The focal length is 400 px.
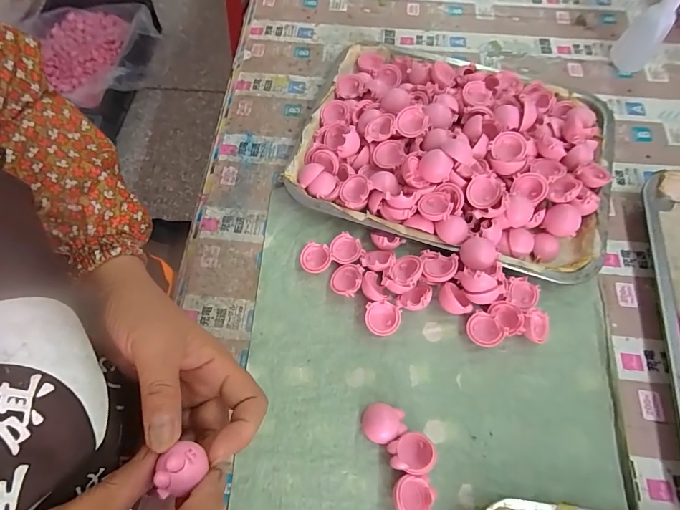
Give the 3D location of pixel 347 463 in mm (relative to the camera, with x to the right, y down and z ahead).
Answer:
(5, 161, 300)

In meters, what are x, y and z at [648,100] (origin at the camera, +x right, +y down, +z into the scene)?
(0.345, -0.173, 0.491)

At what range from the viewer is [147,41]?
1511 millimetres

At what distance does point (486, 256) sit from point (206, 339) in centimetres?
23.9

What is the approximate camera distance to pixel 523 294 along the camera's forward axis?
0.366m

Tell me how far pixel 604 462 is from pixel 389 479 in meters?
0.164

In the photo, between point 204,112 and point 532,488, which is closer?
point 532,488

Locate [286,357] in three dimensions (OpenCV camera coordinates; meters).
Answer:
(-0.046, 0.087, 0.332)

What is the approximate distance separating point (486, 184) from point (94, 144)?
0.341 metres

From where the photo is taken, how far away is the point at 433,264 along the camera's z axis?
36.7cm

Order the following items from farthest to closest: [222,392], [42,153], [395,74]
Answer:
[395,74], [42,153], [222,392]

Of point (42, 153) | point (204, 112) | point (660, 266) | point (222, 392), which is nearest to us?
point (222, 392)

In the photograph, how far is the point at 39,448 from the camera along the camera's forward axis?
19.1cm

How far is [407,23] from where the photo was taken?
0.546 metres

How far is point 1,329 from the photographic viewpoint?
18.3 cm

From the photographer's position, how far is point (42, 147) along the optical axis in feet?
0.970

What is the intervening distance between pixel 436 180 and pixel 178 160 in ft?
3.975

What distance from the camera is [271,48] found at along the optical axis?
0.509 metres

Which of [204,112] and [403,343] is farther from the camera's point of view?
[204,112]

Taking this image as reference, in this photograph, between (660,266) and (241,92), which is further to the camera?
(241,92)

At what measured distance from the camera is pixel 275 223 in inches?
15.26

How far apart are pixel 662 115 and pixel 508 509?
0.455m

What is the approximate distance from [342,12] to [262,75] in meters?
0.157
